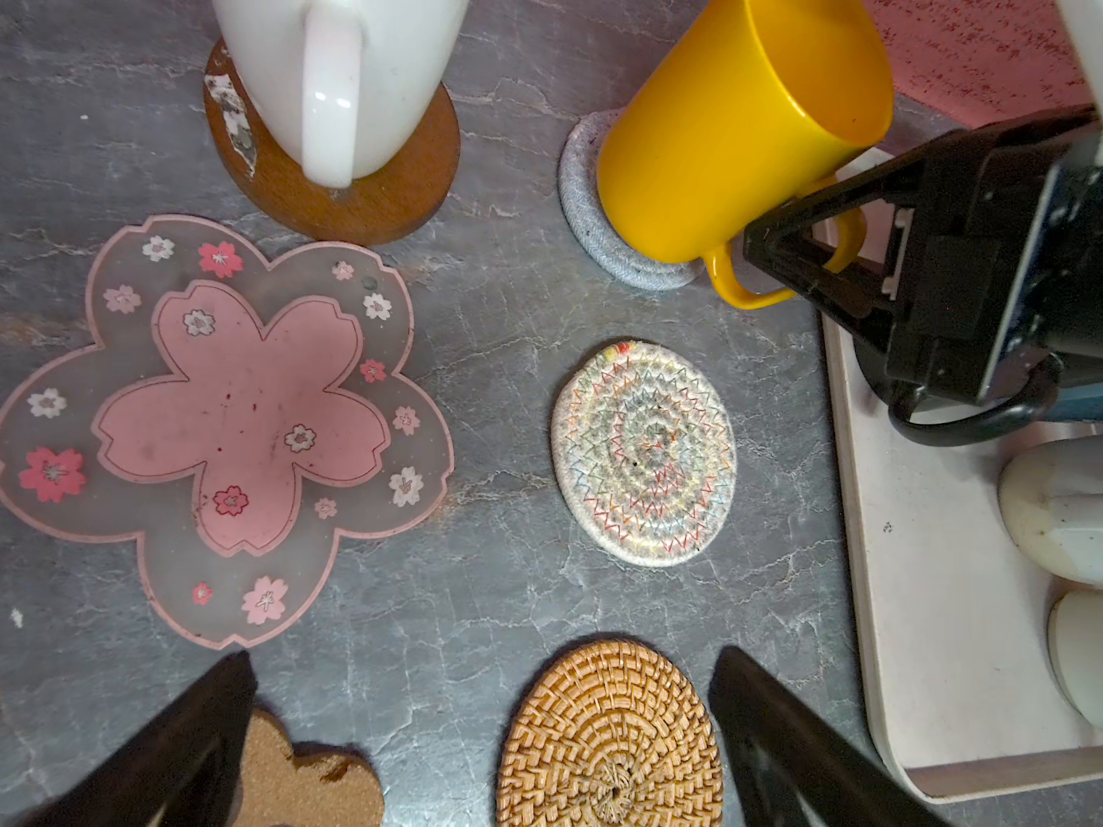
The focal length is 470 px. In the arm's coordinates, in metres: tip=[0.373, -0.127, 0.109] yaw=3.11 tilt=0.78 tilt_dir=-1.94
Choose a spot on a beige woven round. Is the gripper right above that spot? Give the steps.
Beige woven round: pixel (641, 426)
Where the gripper would land: (399, 612)
Gap right in the picture ≈ 0.116 m
Gap up in the picture ≈ 0.077 m
Picture right, in the arm's axes = (cos(yaw), sin(yaw)) = (cos(3.11), sin(3.11)) = (-1.000, 0.032)
Picture up, in the arm's axes = (-sin(yaw), cos(yaw)) = (-0.032, -1.000)
Move = gap right * picture right + gap up * picture up = 0.116 * (-1.000, 0.032) + 0.077 * (-0.032, -1.000) = (-0.118, -0.073) m
Target = tip + move = (0.373, -0.127) + (-0.118, -0.073) = (0.255, -0.200) m
Distance to move = sqrt((-0.118)^2 + (-0.073)^2) = 0.139 m
Lined up (within 0.02 m)? 0.139 >= 0.02, so no
